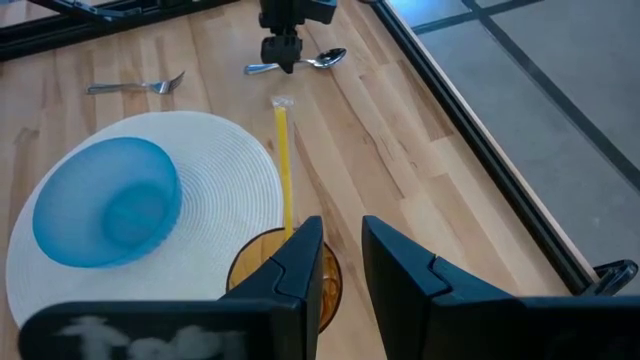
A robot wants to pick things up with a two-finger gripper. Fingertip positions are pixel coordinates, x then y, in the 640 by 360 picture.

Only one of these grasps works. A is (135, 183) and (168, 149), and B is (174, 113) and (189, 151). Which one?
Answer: A

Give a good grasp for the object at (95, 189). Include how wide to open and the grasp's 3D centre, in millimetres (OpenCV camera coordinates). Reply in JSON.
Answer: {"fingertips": [[134, 244], [142, 277]], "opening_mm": 46, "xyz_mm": [-226, 103, 406]}

